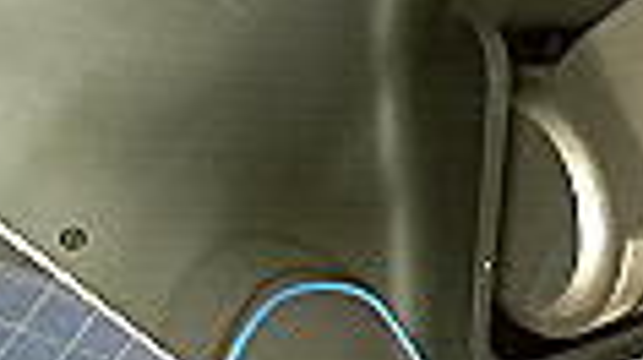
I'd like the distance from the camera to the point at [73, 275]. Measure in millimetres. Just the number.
206

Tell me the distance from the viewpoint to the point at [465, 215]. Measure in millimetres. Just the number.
224

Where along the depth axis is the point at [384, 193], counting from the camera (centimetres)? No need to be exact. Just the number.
24

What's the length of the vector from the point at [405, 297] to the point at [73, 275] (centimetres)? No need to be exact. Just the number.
16

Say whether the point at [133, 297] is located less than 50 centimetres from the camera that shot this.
yes

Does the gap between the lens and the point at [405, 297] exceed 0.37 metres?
no

